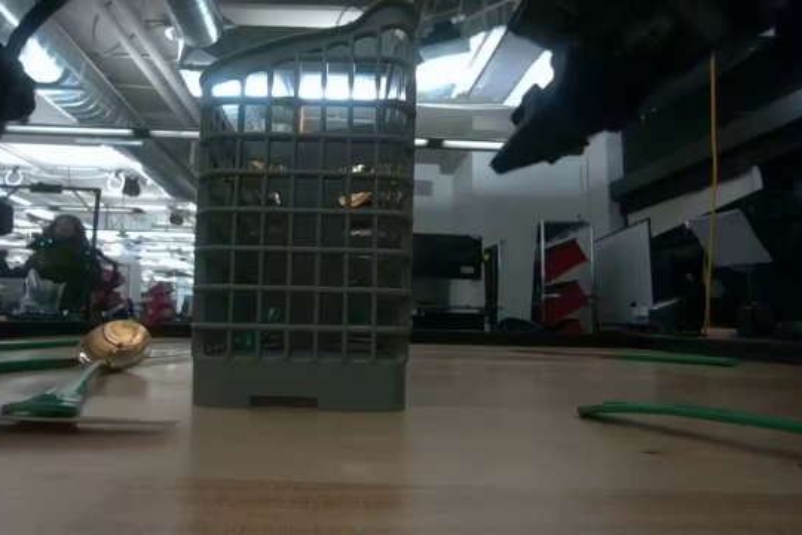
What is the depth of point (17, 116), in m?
0.20
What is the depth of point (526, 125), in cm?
30.8
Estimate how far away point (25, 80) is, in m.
0.20
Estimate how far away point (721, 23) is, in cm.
23.8
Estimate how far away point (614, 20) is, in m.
0.31
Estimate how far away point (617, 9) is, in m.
0.31
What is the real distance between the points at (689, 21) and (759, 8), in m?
0.15
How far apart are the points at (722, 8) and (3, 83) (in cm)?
32.6
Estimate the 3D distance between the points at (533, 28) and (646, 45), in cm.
9.2
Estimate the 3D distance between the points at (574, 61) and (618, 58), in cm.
2.4
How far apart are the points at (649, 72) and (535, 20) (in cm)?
9.2
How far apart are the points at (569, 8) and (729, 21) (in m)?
0.10
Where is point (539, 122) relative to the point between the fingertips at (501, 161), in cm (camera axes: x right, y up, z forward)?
1.8, 2.0, -1.8
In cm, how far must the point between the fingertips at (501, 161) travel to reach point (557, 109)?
4.5
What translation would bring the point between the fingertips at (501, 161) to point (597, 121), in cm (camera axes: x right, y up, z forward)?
5.1, 1.9, -2.6
